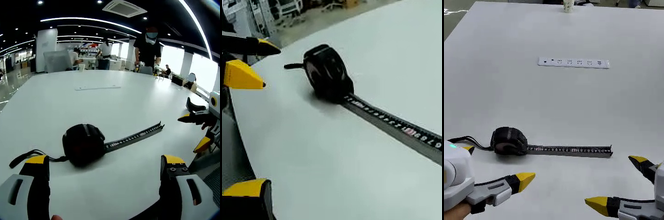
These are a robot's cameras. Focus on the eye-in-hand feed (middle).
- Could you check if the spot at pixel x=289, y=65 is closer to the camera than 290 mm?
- no
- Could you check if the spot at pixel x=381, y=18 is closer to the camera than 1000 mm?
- yes
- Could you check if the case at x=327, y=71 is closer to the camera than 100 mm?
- no
